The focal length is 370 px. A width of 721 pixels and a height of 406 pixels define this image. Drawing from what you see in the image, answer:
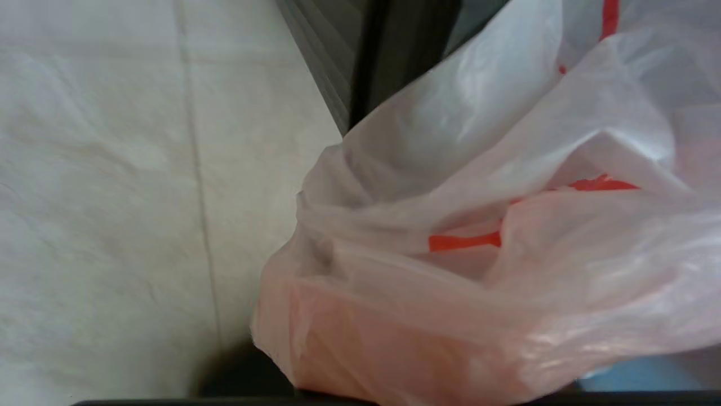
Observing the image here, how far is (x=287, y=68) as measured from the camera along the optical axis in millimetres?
341

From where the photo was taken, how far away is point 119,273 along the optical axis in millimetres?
401

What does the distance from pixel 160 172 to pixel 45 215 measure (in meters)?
0.109

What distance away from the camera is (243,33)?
1.022ft

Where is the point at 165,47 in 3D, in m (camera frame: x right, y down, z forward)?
(-0.158, -0.132, 0.298)

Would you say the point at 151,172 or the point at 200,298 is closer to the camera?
the point at 151,172

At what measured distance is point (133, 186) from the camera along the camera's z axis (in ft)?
1.155

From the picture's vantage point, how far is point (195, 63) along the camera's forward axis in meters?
0.311

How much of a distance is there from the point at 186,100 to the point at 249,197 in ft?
0.392

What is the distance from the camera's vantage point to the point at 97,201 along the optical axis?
34.8 cm

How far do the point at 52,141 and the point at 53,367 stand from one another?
309mm

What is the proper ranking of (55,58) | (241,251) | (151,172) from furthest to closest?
1. (241,251)
2. (151,172)
3. (55,58)

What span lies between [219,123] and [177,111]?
37 mm

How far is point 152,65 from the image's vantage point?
0.989 feet

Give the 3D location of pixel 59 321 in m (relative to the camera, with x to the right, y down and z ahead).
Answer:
(-0.337, 0.126, 0.411)

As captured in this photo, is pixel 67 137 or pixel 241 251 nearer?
pixel 67 137

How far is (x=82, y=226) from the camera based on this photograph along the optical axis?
0.357m

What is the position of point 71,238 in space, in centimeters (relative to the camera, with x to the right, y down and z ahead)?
(-28.4, 2.9, 36.0)

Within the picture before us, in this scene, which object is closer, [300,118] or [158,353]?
[300,118]

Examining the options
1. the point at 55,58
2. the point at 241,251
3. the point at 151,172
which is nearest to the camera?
the point at 55,58

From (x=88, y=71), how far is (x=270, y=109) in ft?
0.476

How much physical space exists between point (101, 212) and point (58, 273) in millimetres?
89

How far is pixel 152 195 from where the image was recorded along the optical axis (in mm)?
364
